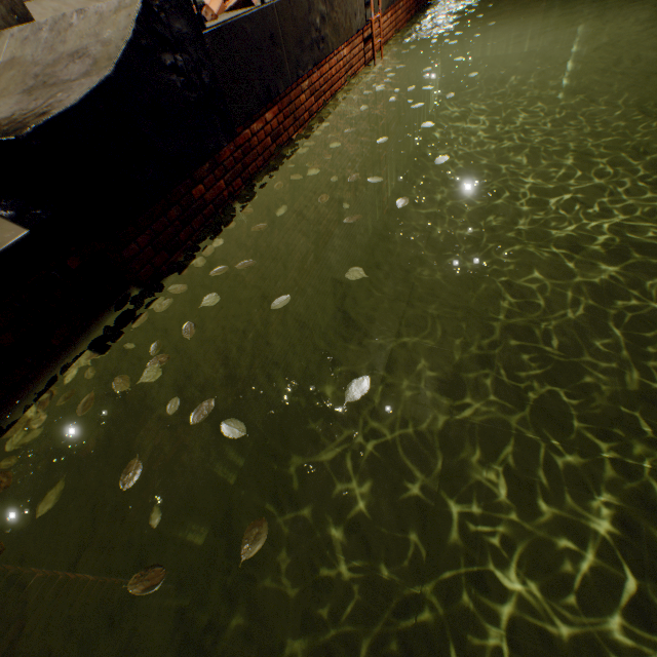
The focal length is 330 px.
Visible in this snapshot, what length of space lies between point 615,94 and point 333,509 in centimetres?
1733

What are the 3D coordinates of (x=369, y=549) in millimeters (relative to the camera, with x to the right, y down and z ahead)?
(542, 2959, 4395)

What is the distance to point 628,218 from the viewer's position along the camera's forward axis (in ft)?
26.7

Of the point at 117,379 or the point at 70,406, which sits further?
the point at 70,406

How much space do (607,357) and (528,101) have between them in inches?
498

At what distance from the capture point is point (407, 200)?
2.71 metres

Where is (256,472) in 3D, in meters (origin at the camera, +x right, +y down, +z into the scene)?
(-1.00, 2.00, 4.55)

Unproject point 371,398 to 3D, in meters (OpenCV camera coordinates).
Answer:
(0.72, 1.19, 5.58)

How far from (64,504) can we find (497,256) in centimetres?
861

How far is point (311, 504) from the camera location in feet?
15.1

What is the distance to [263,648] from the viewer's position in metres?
3.75

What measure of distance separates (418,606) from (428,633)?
26 centimetres

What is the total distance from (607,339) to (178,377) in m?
7.30

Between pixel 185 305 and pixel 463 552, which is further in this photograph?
pixel 463 552

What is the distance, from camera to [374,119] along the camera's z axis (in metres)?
6.57

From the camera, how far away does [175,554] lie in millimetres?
3668

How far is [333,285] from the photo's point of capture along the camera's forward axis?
6.09 m

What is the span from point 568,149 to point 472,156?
285cm

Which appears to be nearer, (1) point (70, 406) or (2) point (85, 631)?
(1) point (70, 406)

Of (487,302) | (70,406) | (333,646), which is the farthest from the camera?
(487,302)

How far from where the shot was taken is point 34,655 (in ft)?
7.36

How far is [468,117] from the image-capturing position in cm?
1251

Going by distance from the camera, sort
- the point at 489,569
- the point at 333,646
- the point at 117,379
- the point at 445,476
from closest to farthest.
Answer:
the point at 117,379 < the point at 333,646 < the point at 489,569 < the point at 445,476
